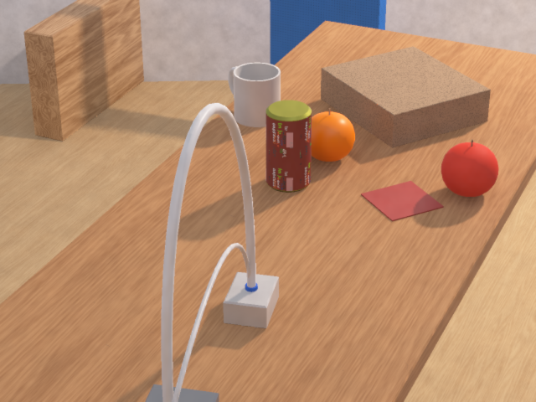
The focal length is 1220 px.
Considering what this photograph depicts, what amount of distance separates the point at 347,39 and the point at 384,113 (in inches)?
17.07

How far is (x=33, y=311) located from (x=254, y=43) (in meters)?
2.845

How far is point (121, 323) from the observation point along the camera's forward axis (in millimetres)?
1493

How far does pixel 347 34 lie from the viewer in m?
2.315

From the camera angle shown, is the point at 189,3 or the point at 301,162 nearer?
the point at 301,162

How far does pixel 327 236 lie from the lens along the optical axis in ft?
5.479

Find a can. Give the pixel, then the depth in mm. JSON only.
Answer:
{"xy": [288, 146], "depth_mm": 1737}

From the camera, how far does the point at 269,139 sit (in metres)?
1.749

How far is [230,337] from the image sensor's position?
1466mm

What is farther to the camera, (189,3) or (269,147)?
(189,3)

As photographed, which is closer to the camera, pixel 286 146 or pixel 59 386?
pixel 59 386

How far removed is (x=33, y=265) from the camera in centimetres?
327.0

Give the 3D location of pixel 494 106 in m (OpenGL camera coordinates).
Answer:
(0.379, 0.158, -2.032)

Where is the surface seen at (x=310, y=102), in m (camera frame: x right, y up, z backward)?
(0.071, 0.166, -2.049)

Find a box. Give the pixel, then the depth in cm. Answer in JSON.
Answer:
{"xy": [404, 95], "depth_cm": 193.3}

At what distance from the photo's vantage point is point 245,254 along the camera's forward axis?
144.3 cm

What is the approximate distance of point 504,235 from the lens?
3395 millimetres

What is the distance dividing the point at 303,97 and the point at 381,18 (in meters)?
1.568

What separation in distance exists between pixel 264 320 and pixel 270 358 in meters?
0.061
